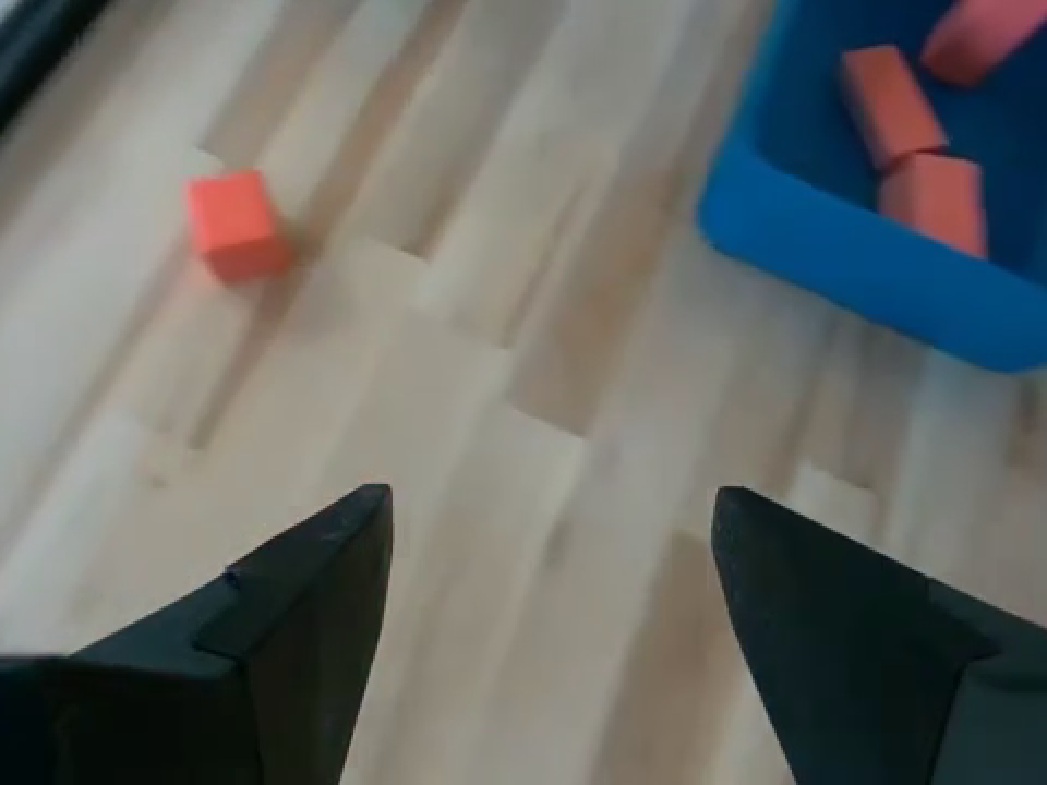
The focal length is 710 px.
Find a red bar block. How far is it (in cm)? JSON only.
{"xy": [930, 188], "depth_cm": 30.7}
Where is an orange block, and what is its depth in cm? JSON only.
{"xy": [886, 101], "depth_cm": 33.6}
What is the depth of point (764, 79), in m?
0.277
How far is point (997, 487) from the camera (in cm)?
30.4
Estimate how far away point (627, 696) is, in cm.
26.2
